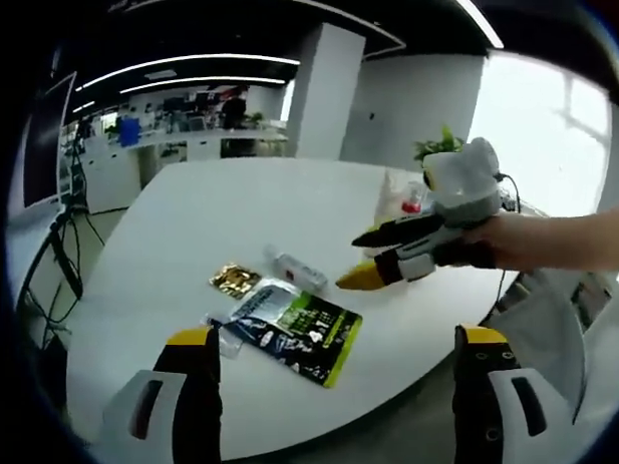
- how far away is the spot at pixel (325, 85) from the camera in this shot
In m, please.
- Approximately 2.331 m.
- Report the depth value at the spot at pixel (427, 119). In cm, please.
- Approximately 217.4 cm.
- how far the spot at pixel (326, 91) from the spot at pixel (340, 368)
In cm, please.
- Approximately 299.0 cm.
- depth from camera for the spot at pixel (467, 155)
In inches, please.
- Approximately 5.3 in.
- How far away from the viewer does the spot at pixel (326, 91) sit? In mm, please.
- Approximately 2390 mm.
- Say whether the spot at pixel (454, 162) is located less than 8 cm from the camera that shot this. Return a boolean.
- False
